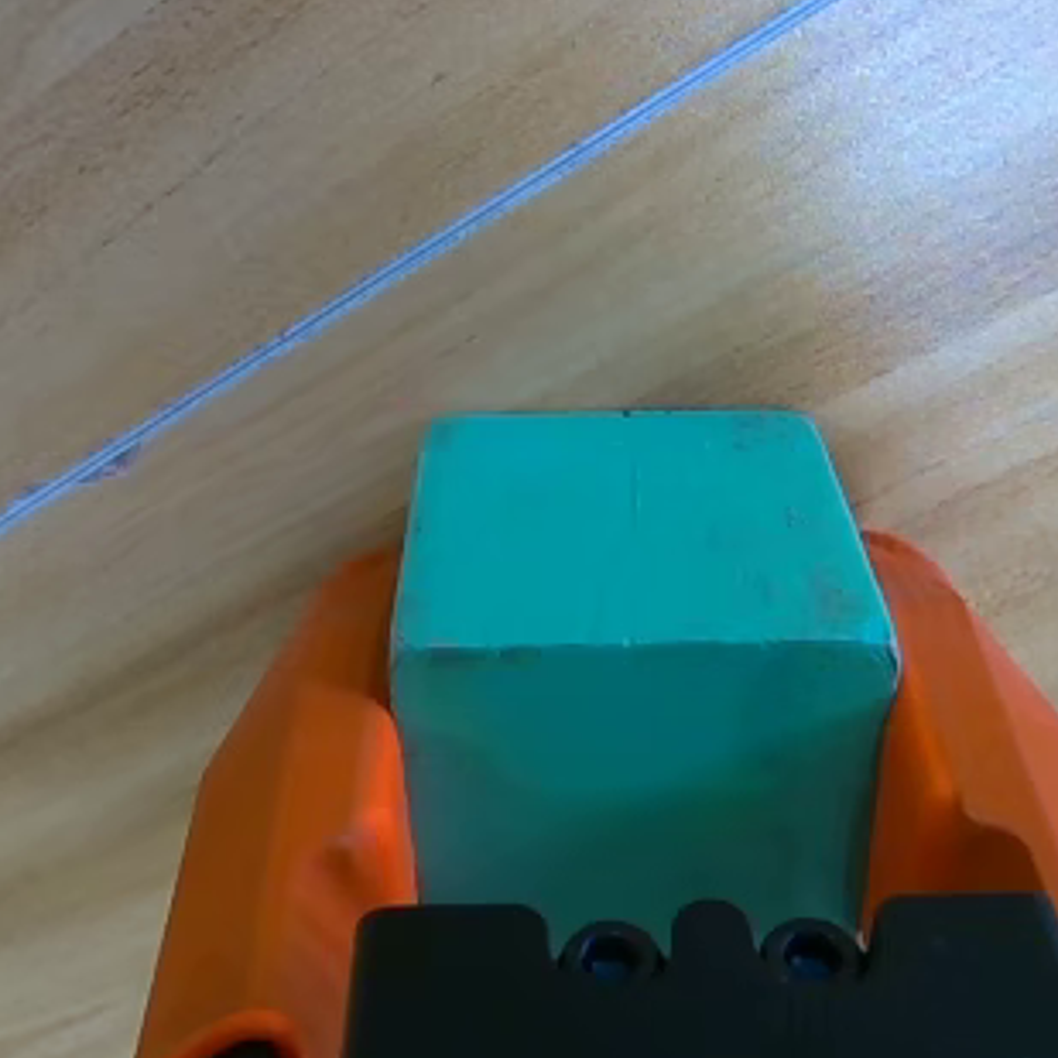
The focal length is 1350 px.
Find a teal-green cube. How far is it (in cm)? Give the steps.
Location: (628, 614)
Endpoints: (392, 677), (895, 677)
Apparent span = 895 − 392 = 503 px
Actual span ≈ 4.0 cm
Depth = focal length × actual span ÷ apparent span = 1350 × 4.0 ÷ 503 = 10.7 cm
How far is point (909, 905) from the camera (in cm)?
7.8
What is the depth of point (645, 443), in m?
0.132
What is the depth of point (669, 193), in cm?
12.8
